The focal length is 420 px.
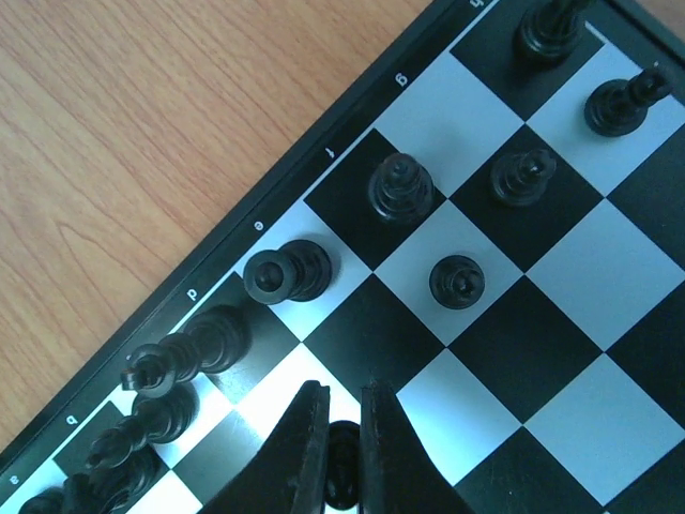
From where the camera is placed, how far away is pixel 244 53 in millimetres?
152

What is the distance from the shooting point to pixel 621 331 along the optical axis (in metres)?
0.119

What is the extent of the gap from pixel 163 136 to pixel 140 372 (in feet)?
0.320

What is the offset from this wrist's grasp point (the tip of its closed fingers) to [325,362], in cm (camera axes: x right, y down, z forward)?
(-0.6, -0.1, 3.6)

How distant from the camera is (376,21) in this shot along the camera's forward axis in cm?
14.6

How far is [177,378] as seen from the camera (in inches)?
4.14

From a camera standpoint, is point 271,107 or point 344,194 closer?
point 344,194

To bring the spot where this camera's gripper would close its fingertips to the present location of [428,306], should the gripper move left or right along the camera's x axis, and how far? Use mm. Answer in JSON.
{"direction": "right", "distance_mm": 25}

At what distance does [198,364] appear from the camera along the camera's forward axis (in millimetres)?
110

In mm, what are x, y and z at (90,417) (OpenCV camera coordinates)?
(-87, 55, 142)

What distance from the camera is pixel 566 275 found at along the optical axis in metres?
0.121

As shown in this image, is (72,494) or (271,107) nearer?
(72,494)

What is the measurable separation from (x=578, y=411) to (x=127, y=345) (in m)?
0.143

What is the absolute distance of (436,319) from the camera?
0.126 meters

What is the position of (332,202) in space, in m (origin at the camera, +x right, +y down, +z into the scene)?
(-0.003, -0.017, 0.131)

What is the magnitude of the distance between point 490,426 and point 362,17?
0.464 ft

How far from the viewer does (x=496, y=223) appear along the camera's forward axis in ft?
0.407

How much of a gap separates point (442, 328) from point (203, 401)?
0.080 meters

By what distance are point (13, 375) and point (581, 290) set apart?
0.684 feet

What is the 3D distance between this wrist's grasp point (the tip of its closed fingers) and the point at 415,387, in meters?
0.039

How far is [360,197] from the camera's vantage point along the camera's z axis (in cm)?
12.9

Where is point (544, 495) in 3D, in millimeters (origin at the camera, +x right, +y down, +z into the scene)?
(59, 70, 122)

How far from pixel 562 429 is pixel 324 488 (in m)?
0.076

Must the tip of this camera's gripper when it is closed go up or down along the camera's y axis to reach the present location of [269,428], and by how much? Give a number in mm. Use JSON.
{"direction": "down", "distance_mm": 21}
